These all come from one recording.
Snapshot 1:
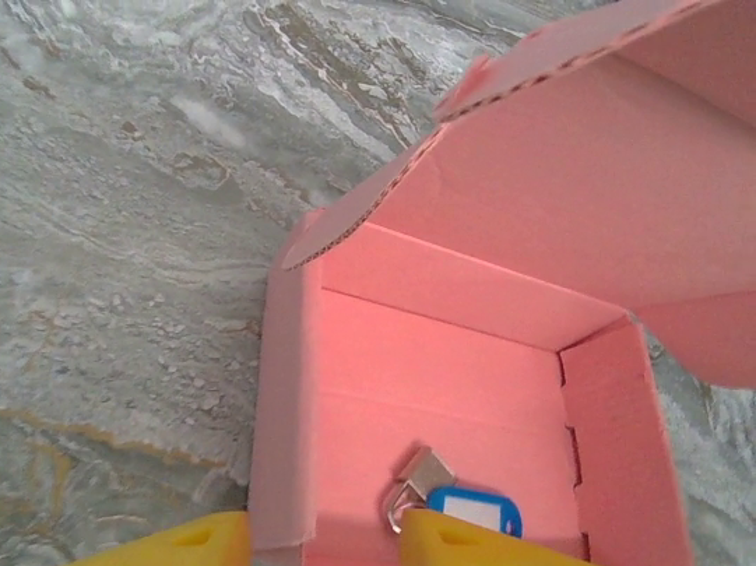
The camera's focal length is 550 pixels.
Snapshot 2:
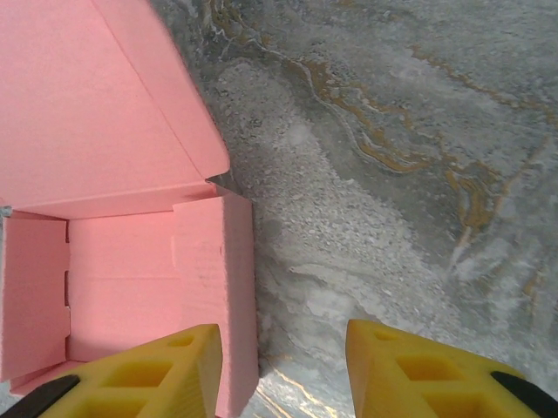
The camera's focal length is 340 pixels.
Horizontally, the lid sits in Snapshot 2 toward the left.
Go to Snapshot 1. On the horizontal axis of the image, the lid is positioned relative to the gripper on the right.
